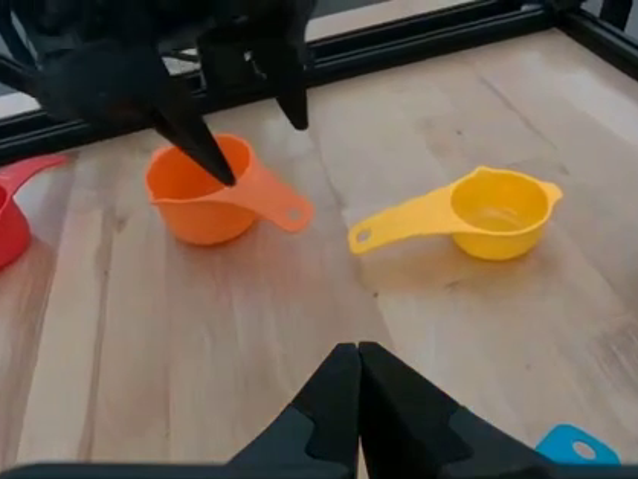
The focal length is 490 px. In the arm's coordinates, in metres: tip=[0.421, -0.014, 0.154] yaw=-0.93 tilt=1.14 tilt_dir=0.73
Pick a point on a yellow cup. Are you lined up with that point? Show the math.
Yellow cup: at (492, 208)
Where the gripper would land if it went straight down: below the picture
Error right in the picture ≈ 0.097 m
Error up in the picture ≈ 0.217 m
Picture right, in the arm's axes = (cos(yaw), sin(yaw)) = (cos(-0.93), sin(-0.93)) = (0.598, -0.802)
Picture up, in the arm's axes = (-sin(yaw), cos(yaw)) = (0.802, 0.598)
Move = error right × picture right + error up × picture up = 0.097 × (0.598, -0.802) + 0.217 × (0.802, 0.598) = (0.232, 0.052) m
Goal = tip + move = (0.421, -0.014) + (0.232, 0.052) = (0.653, 0.038) m
Distance to move = √(0.232² + 0.052²) = 0.238 m
Lined up (within 0.02 m)? 0.238 ≥ 0.02, so no
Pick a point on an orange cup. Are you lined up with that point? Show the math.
Orange cup: at (209, 211)
Where the gripper would land if it went straight down: below the picture
Error right in the picture ≈ -0.100 m
Error up in the picture ≈ 0.213 m
Picture right, in the arm's axes = (cos(yaw), sin(yaw)) = (cos(-0.93), sin(-0.93)) = (0.598, -0.802)
Picture up, in the arm's axes = (-sin(yaw), cos(yaw)) = (0.802, 0.598)
Move = error right × picture right + error up × picture up = -0.100 × (0.598, -0.802) + 0.213 × (0.802, 0.598) = (0.111, 0.208) m
Goal = tip + move = (0.421, -0.014) + (0.111, 0.208) = (0.532, 0.194) m
Distance to move = √(0.111² + 0.208²) = 0.236 m
Lined up (within 0.02 m)? 0.236 ≥ 0.02, so no
